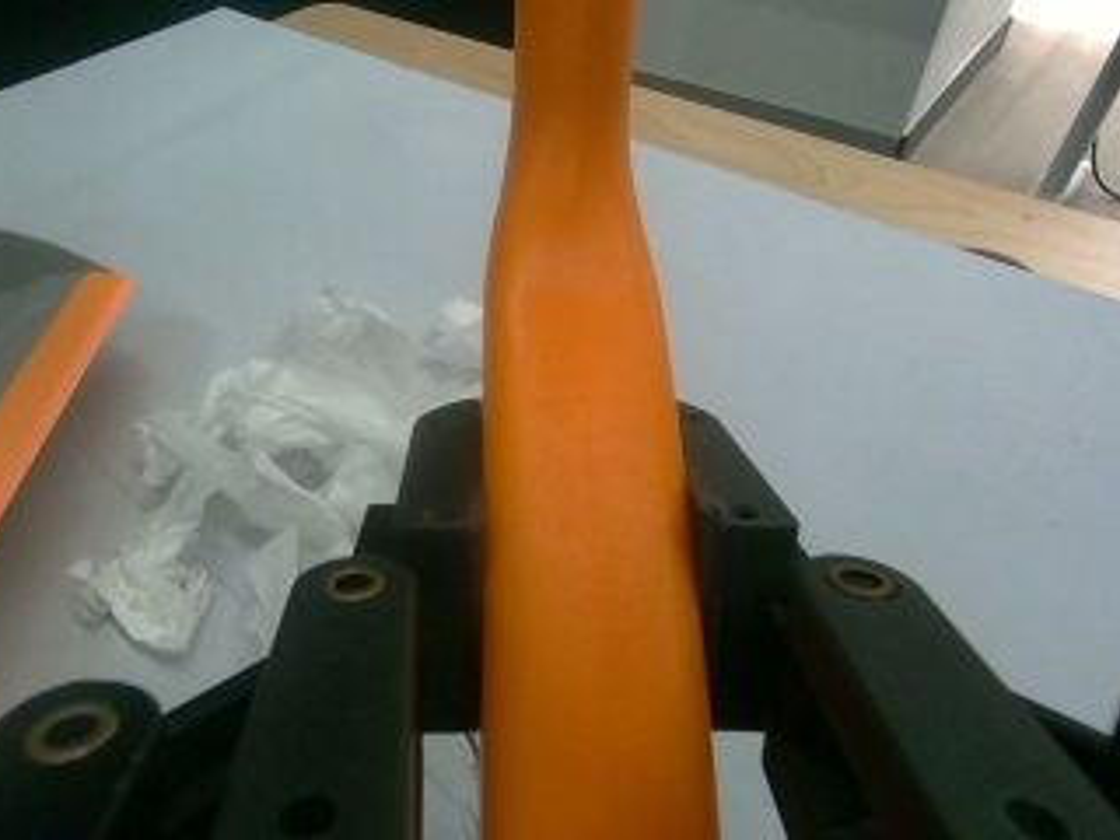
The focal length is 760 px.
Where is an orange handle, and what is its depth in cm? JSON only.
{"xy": [600, 768], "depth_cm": 6.9}
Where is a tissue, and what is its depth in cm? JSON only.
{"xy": [285, 449], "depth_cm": 22.2}
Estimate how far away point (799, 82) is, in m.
1.603
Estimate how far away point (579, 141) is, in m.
0.110
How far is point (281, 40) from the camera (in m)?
0.514
